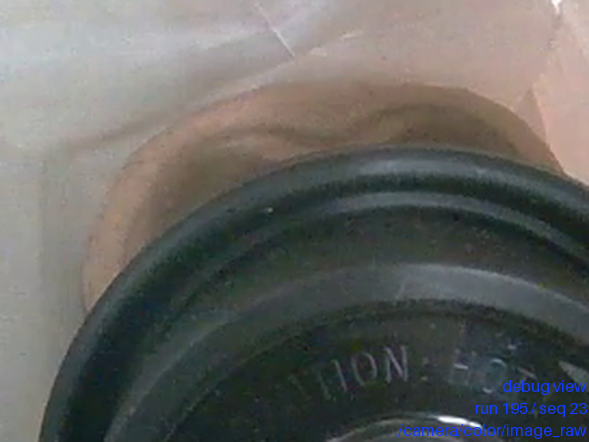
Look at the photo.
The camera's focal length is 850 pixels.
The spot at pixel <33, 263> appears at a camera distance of 20.6 centimetres.
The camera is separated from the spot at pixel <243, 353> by 8.4 centimetres.
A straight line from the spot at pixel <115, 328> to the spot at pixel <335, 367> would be 2.9 centimetres long.
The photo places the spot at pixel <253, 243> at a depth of 9.7 centimetres.
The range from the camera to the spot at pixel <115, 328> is 10.0 centimetres.
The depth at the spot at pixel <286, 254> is 9.1 centimetres.
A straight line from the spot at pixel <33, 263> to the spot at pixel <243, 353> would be 13.3 centimetres long.
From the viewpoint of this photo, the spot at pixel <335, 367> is 8.5 centimetres away.
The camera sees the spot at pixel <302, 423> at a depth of 8.7 centimetres.
